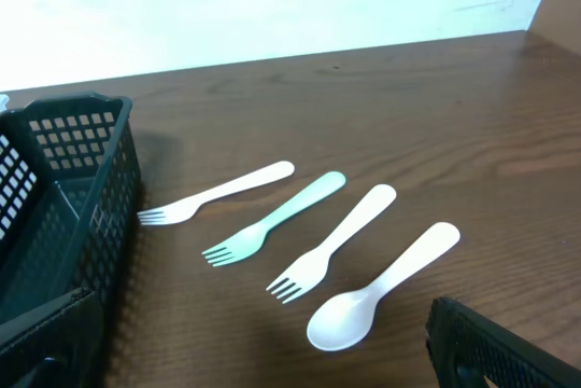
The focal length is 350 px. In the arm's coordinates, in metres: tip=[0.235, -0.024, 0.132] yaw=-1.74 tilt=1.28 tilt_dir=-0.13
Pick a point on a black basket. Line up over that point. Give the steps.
Black basket: at (105, 178)
Spot straight below the gripper: below the image
Error right in the image ≈ -0.120 m
Error up in the image ≈ 0.143 m
Image right, in the arm's axes = (cos(yaw), sin(yaw)) = (cos(-1.74), sin(-1.74)) = (-0.168, -0.986)
Image up, in the arm's axes = (-sin(yaw), cos(yaw)) = (0.986, -0.168)
Move = error right · image right + error up · image up = -0.120 · (-0.168, -0.986) + 0.143 · (0.986, -0.168) = (0.161, 0.094) m
New position = tip + move = (0.235, -0.024) + (0.161, 0.094) = (0.396, 0.070) m
Distance to move = √(0.161² + 0.094²) = 0.186 m
Lined up before the move (within 0.02 m)? 0.186 ≥ 0.02, so no
